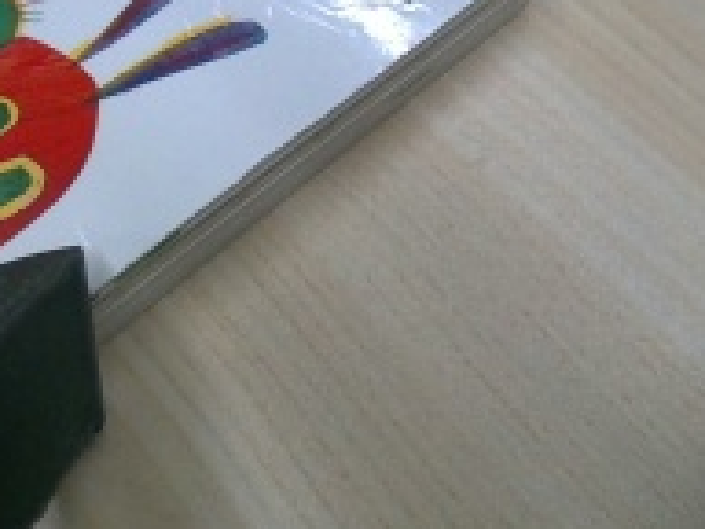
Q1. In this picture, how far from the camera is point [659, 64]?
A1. The depth is 4.6 in.

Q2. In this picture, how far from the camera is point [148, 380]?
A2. The depth is 4.0 in.

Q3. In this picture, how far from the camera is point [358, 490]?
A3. The depth is 3.7 in.

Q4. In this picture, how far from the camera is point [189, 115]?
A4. The depth is 4.1 in.

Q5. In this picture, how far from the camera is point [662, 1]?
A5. The depth is 4.8 in.

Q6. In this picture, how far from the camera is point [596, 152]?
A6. The depth is 4.4 in.

